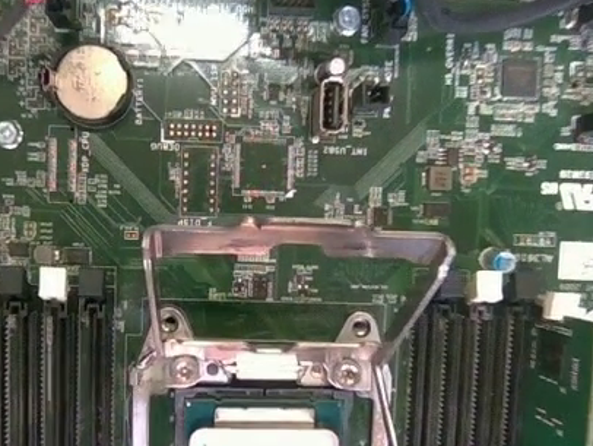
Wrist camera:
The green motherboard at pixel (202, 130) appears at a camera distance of 7 in.
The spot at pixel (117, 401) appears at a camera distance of 6 in.
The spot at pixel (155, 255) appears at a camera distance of 7 in.
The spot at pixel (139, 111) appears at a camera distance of 6 in.
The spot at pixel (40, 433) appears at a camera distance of 6 in.
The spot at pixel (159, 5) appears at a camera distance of 7 in.
